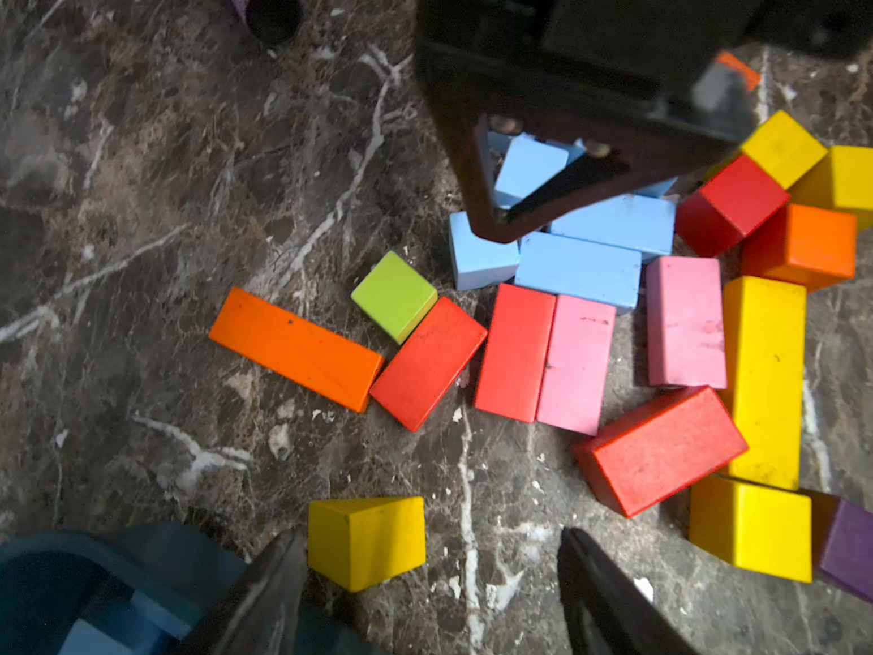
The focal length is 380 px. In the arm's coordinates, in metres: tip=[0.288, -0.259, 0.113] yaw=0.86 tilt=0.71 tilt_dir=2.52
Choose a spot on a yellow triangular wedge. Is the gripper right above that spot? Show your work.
Yellow triangular wedge: at (367, 540)
Where the gripper would land: (440, 485)
Gap right in the image ≈ -0.030 m
Gap up in the image ≈ -0.018 m
Image right, in the arm's axes = (cos(yaw), sin(yaw)) = (cos(0.86), sin(0.86)) = (0.652, 0.758)
Image up, in the arm's axes = (-sin(yaw), cos(yaw)) = (-0.758, 0.652)
Move = gap right × image right + gap up × image up = -0.030 × (0.652, 0.758) + (-0.018) × (-0.758, 0.652) = (-0.006, -0.034) m
Target = tip + move = (0.288, -0.259) + (-0.006, -0.034) = (0.282, -0.293) m
Length of the move = √((-0.006)² + (-0.034)²) = 0.035 m
Lined up (within 0.02 m)? 0.035 ≥ 0.02, so no
